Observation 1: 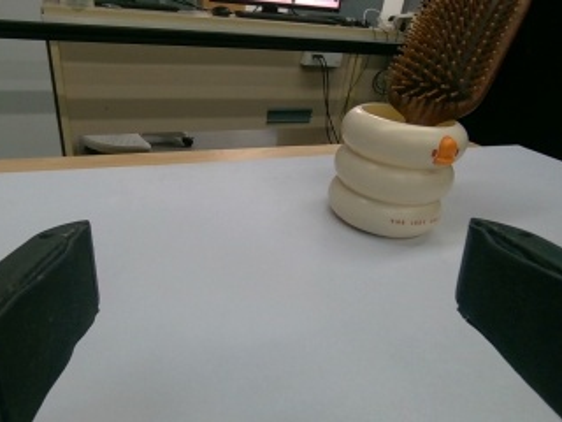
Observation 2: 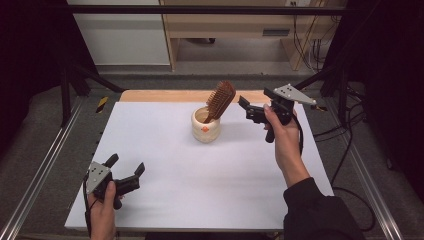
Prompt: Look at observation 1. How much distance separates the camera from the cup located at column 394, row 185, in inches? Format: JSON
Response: {"answer_in": 12.1}

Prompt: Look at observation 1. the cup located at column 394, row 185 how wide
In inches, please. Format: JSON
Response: {"answer_in": 3.8}

